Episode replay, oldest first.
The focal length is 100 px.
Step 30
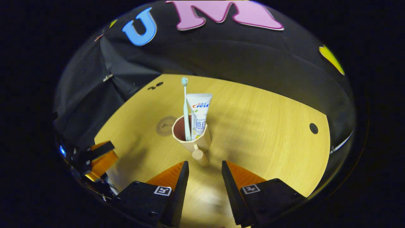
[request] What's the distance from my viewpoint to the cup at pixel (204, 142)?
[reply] Approximately 216 millimetres.
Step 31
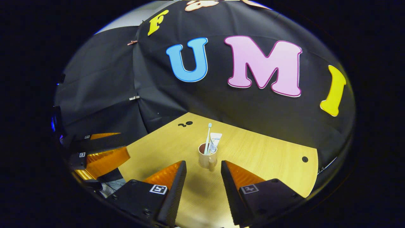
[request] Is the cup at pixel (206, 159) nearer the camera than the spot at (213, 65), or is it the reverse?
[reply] The cup at pixel (206, 159).
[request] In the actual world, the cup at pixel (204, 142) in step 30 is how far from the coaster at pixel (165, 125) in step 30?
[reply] Approximately 198 millimetres.
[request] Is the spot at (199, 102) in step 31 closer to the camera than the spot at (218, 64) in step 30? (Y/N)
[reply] N.
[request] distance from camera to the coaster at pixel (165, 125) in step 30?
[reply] Approximately 352 millimetres.
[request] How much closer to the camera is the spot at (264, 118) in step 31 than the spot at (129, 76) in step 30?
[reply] 199 millimetres.
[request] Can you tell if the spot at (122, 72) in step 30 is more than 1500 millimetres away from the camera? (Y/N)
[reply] N.
